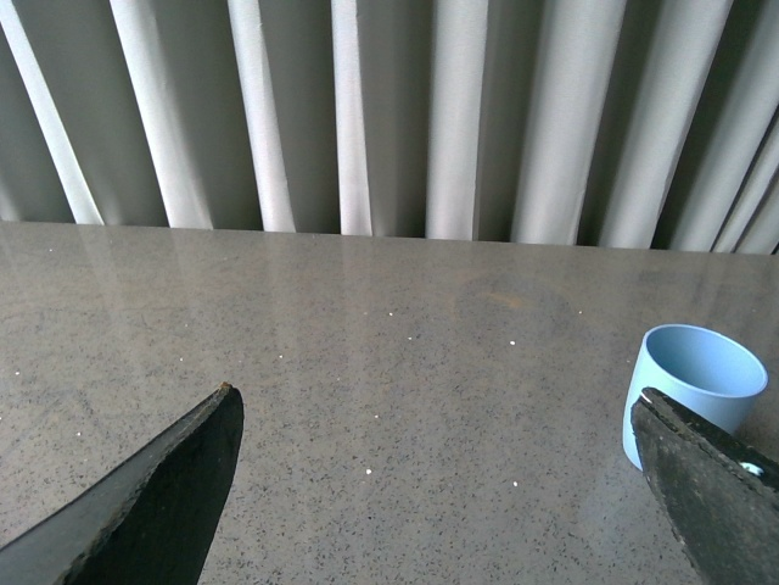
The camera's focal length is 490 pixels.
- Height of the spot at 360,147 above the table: 14.2 cm
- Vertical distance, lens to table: 31.1 cm
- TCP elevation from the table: 23.9 cm
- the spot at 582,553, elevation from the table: 0.0 cm
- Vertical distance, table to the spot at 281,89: 21.1 cm
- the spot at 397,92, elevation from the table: 20.9 cm
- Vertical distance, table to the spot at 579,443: 0.0 cm
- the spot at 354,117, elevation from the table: 18.1 cm
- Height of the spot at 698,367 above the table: 7.5 cm
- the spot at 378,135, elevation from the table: 15.7 cm
